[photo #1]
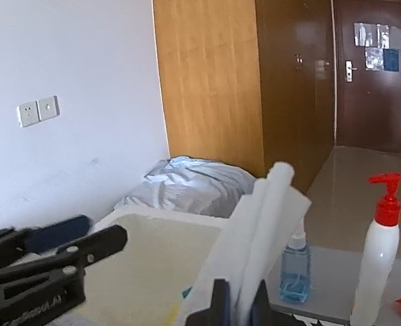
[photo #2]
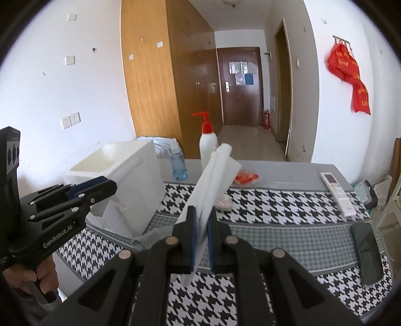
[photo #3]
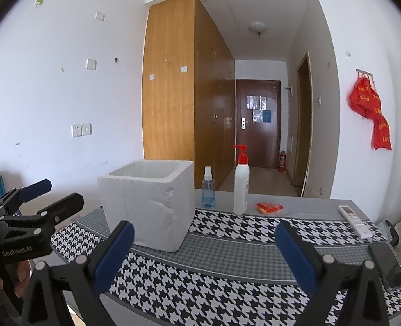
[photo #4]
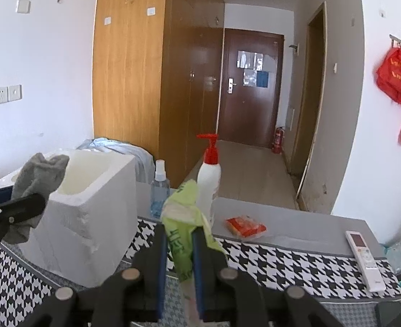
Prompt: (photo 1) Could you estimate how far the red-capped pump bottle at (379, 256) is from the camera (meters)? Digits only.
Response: 0.24

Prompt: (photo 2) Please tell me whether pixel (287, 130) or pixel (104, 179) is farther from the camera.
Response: pixel (287, 130)

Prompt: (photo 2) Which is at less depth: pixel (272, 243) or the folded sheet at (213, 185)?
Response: folded sheet at (213, 185)

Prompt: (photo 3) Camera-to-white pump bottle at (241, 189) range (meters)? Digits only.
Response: 0.45

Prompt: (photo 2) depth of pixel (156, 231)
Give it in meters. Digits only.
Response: 0.27

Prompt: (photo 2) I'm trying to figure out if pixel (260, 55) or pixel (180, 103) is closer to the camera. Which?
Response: pixel (180, 103)

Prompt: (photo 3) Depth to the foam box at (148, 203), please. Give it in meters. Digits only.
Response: 0.30

